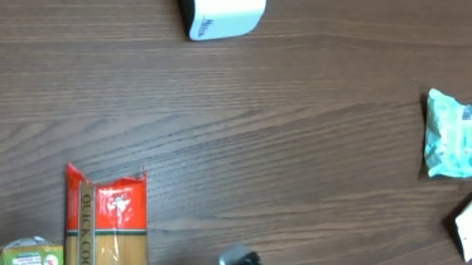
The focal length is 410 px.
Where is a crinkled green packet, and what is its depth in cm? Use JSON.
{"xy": [452, 147], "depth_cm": 56.3}
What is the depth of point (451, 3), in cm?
65.4
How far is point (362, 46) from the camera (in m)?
0.58
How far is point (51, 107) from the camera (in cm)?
43.6
